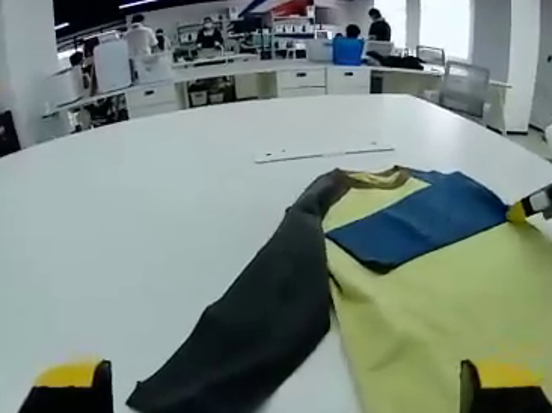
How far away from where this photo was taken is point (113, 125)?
102.3 centimetres

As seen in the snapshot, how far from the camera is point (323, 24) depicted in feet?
15.25

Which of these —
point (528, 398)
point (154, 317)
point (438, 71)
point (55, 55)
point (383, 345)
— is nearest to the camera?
point (528, 398)

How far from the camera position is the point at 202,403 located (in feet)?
0.64

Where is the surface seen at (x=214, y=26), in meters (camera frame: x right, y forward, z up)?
(-1.066, 4.879, 3.161)

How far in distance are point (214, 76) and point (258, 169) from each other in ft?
6.22

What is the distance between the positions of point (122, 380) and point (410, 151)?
2.102 ft

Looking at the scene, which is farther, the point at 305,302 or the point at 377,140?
the point at 377,140

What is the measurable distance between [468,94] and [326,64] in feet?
4.31

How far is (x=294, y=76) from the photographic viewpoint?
7.460ft

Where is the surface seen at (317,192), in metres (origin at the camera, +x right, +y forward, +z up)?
(0.057, 0.439, 0.020)

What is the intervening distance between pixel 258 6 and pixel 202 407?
7.09 m

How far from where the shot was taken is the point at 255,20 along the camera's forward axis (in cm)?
481.2

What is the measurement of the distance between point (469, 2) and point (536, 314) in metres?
5.91

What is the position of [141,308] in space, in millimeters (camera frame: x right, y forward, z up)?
(-136, 288, -99)

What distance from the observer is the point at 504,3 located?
2717 mm

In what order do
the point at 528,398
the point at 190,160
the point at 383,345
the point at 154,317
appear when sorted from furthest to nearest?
the point at 190,160 > the point at 154,317 > the point at 383,345 > the point at 528,398

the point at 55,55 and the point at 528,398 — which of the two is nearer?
the point at 528,398

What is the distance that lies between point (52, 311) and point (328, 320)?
30.0cm

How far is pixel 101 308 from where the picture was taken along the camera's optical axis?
28.8 cm

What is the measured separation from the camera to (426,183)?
1.591ft

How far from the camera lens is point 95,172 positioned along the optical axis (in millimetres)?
635

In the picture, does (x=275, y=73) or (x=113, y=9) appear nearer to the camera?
(x=275, y=73)
